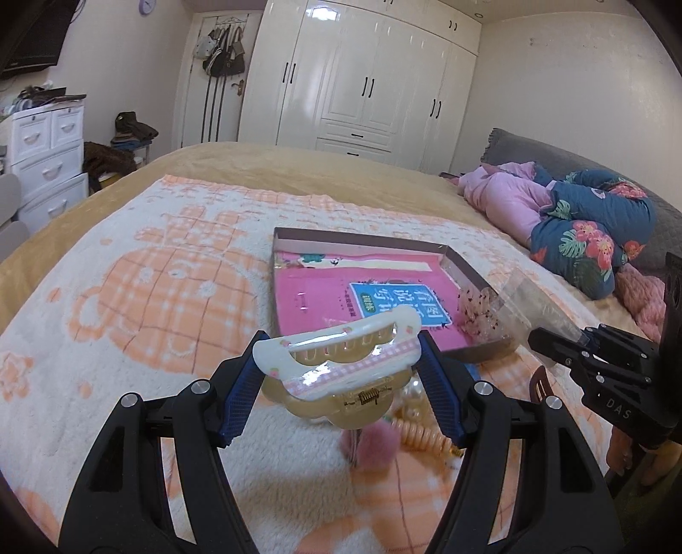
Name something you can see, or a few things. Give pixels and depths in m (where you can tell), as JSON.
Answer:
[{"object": "pink pompom", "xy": [375, 448], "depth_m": 0.136}, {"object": "coiled hair tie", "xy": [423, 434]}]

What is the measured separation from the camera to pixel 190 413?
5.9 cm

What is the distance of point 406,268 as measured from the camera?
41.1 cm

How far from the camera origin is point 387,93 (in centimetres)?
221.7

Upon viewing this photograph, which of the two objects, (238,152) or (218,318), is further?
(238,152)

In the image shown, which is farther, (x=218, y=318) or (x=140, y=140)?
(x=140, y=140)

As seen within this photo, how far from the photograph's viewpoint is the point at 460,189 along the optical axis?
1.392 m

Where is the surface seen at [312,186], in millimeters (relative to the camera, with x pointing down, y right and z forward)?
(-240, -79, 716)

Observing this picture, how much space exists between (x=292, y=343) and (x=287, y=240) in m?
0.284

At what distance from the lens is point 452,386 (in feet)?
0.249

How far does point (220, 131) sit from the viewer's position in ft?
8.299

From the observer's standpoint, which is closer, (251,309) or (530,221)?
(251,309)

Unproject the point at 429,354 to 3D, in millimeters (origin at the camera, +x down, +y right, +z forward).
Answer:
(33, 35, 96)

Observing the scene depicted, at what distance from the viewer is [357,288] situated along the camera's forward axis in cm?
33.1

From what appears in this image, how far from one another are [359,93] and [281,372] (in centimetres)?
278.5

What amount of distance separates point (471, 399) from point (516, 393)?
0.772 ft

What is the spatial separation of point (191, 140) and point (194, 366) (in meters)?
3.356

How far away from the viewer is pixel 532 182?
792 millimetres
